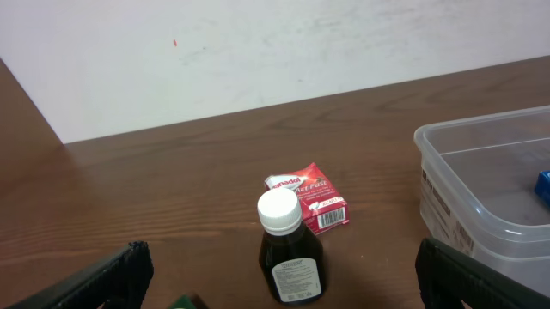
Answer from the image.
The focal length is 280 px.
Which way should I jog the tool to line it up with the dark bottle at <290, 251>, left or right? right
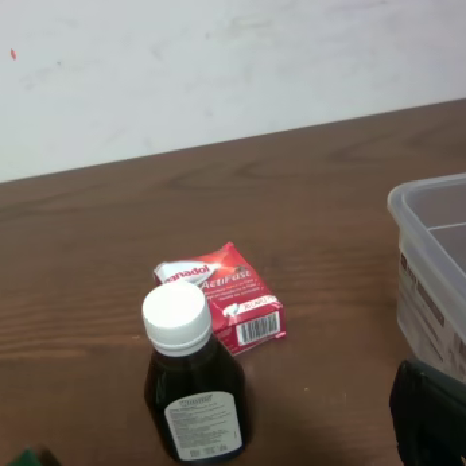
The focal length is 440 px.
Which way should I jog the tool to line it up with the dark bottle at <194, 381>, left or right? right
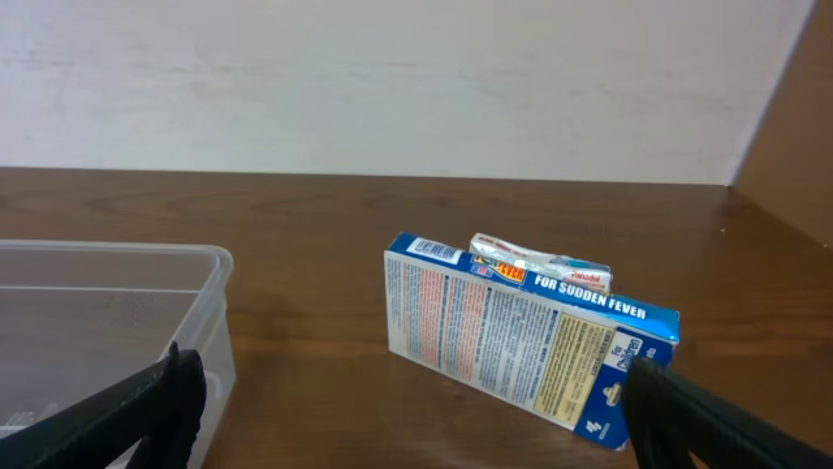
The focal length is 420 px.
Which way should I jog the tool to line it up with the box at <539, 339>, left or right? right
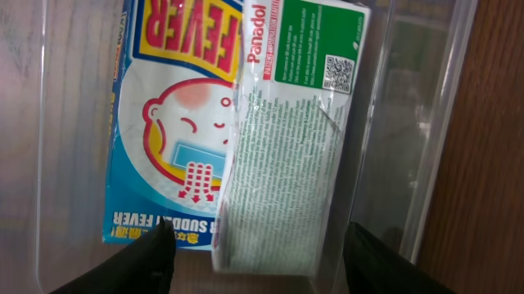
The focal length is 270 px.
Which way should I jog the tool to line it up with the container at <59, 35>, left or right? left
